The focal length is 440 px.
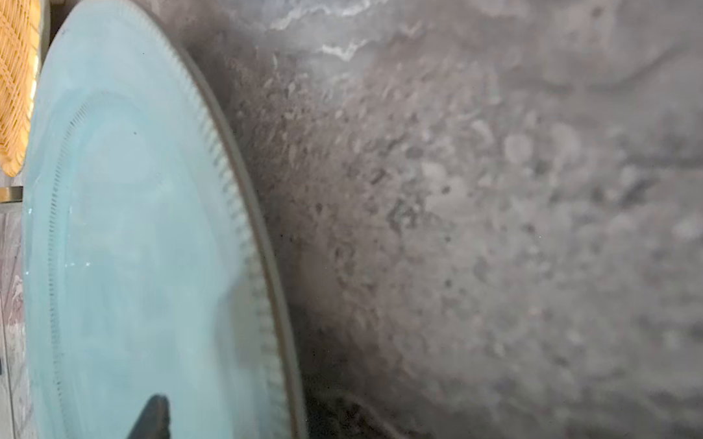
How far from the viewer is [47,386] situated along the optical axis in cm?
19.1

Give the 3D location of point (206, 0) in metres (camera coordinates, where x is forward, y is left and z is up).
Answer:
(0.116, 0.042, 0.060)

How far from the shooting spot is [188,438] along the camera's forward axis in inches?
4.69

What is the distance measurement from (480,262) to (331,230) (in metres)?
0.030

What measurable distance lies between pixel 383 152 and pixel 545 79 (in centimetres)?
2.7

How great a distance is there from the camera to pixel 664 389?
64 mm

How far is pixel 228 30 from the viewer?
0.362 feet

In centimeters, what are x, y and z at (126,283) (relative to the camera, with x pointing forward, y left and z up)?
(14.0, 7.8, -2.2)

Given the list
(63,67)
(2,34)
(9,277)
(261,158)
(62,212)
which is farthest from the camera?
(9,277)

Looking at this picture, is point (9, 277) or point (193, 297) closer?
point (193, 297)

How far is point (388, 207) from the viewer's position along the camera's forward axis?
0.085 meters

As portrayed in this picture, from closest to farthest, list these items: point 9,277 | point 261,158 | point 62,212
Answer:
point 261,158
point 62,212
point 9,277

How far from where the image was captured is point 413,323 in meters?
0.084

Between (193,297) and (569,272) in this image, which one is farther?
(193,297)

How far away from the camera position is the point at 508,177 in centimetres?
7.1

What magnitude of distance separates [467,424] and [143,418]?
5.7 centimetres

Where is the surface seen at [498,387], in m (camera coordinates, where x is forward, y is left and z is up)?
(0.076, -0.020, -0.023)

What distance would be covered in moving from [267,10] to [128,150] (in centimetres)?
6.4

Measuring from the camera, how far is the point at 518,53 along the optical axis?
6.9 cm

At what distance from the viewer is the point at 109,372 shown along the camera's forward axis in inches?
6.16

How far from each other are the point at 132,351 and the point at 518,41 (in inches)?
5.52

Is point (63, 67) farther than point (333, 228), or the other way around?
point (63, 67)

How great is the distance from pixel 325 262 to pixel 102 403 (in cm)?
13.0
